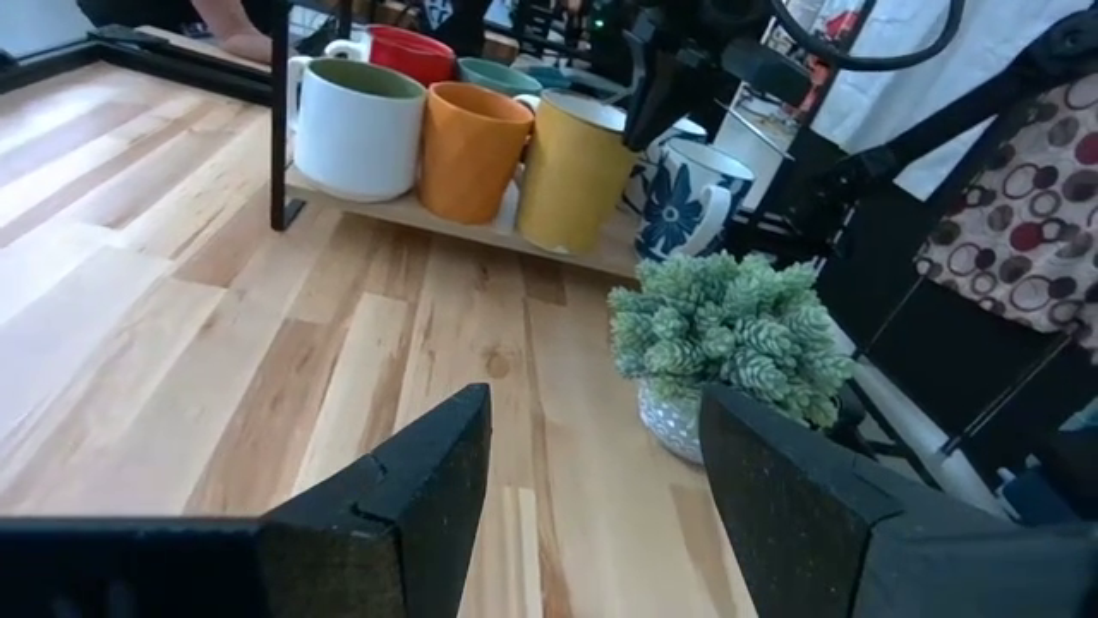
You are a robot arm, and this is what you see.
If the camera image is displayed rotated a half-turn, which side, right or left, would the orange mug located at (x=477, y=126) be on relative to the blue-flowered mug located at (x=704, y=181)?
right
In a mirror-image copy of this picture, where would the orange mug located at (x=477, y=126) be relative to the blue-flowered mug located at (x=704, y=181): left or right?
right
